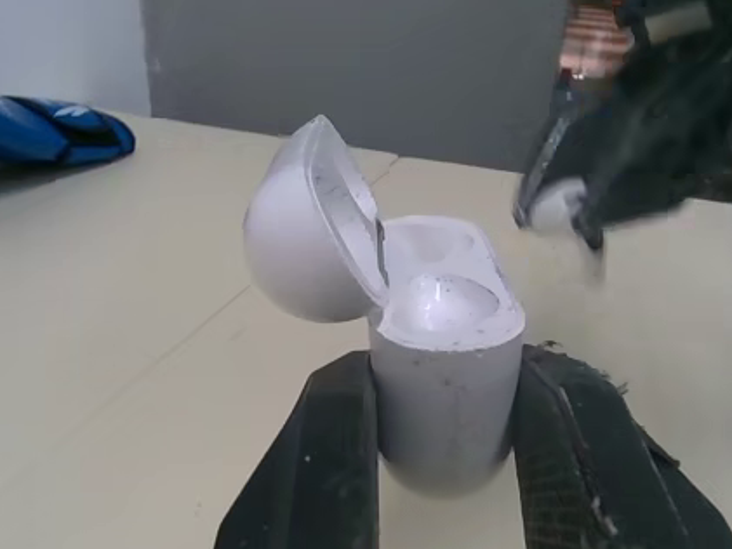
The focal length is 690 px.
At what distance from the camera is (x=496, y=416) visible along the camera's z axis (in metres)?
0.084

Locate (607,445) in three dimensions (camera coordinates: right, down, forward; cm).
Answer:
(2.4, 1.7, 6.7)

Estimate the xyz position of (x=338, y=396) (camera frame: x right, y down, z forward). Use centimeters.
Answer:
(-0.3, 1.4, 7.9)

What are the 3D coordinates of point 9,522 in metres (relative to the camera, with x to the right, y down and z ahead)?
(-0.127, 0.088, 0.240)

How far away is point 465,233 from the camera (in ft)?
0.345

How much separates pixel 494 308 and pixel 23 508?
0.229 meters

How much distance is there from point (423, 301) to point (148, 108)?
0.883 metres

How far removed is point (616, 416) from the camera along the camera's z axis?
0.237 ft

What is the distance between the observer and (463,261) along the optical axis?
0.318 feet

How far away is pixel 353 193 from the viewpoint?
0.099 m

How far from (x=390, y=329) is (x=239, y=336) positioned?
0.936ft

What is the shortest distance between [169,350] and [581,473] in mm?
307

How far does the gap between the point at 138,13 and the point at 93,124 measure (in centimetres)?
35.3

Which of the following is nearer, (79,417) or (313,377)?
(313,377)

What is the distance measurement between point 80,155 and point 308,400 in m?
0.540

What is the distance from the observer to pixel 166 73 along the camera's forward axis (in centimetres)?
87.7

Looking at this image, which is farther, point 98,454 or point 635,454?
point 98,454

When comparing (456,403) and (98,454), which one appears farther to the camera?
(98,454)

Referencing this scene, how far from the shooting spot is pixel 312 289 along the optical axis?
0.087m

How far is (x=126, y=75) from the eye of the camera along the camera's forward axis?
0.860 meters

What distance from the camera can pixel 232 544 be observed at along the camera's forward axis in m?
0.062
